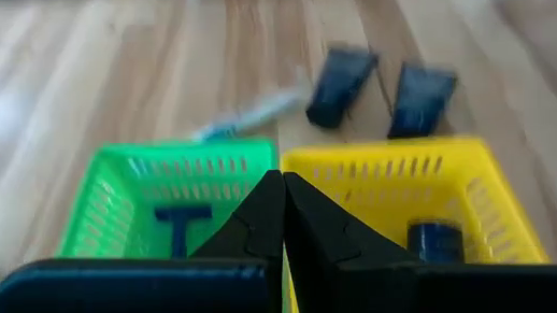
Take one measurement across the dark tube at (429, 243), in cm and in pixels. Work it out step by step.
Actual size ≈ 2.8 cm
Opposite edges: (408, 243), (462, 243)
Size in pixels = 462 − 408 = 54 px
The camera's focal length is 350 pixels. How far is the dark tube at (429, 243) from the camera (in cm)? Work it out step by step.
Distance = focal length × actual size ÷ size in pixels = 350 × 2.8 ÷ 54 = 18.1 cm
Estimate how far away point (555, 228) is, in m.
0.21
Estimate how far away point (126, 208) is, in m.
0.23
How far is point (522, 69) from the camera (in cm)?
29.8
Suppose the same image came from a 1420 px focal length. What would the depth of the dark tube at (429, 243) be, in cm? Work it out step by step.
Distance = focal length × actual size ÷ size in pixels = 1420 × 2.8 ÷ 54 = 73.6 cm
